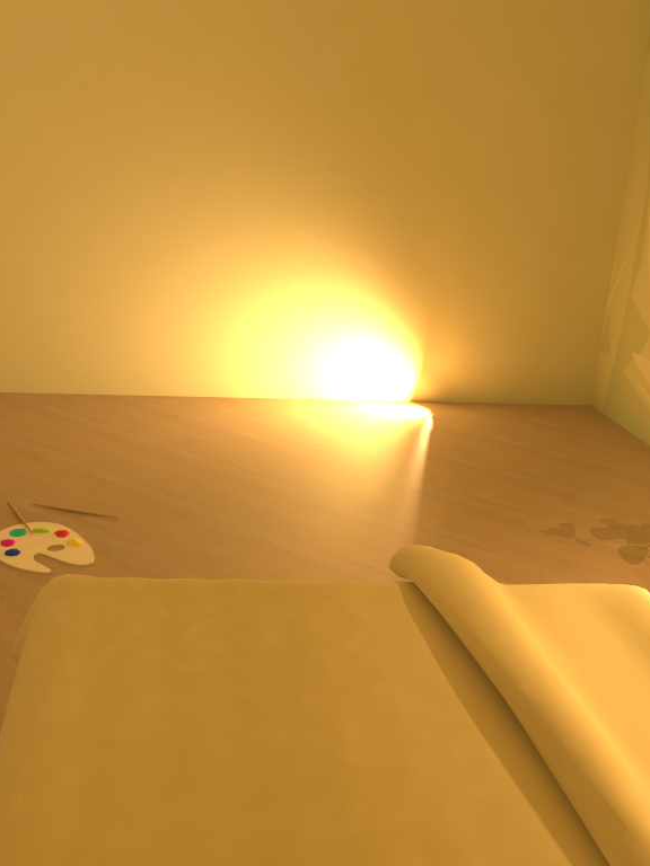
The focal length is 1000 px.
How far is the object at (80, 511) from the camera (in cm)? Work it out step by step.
Edge pixels: (33, 504), (117, 517)
Actual size: about 28.6 cm
Size in pixels = sqrt((117 - 33)^2 + (517 - 504)^2) = 85 px
Depth = focal length * actual size / size in pixels = 1000 * 28.6 / 85 = 336.5 cm
